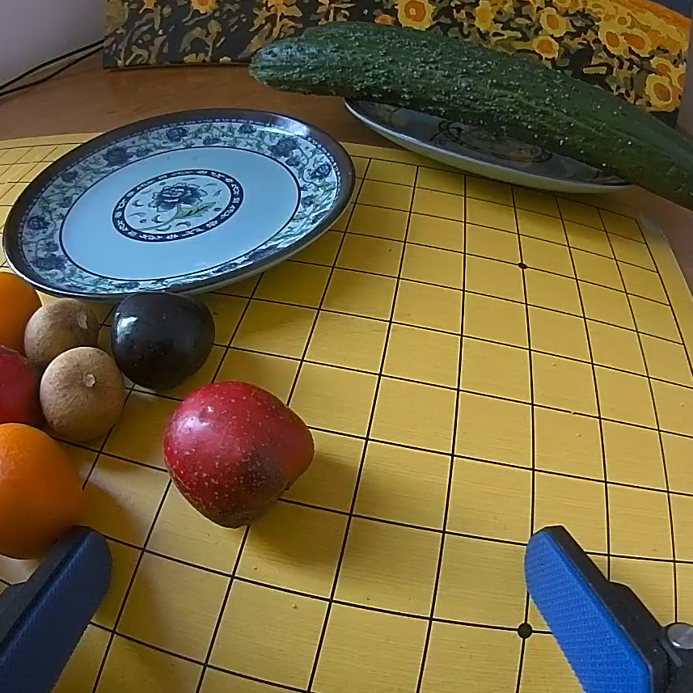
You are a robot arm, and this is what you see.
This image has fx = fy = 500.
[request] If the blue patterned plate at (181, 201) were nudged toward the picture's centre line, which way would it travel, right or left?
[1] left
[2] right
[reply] [2]
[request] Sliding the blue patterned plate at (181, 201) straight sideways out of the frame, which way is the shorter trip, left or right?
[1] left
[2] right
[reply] [1]
